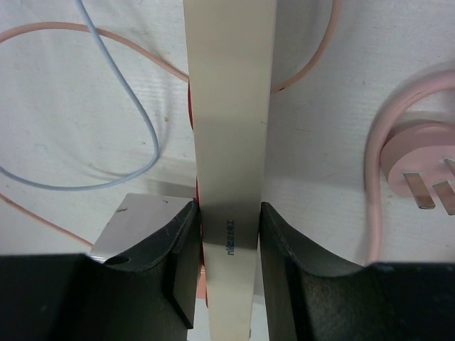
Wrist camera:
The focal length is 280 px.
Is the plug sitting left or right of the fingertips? Right.
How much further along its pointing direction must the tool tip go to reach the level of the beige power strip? 1.1 centimetres.
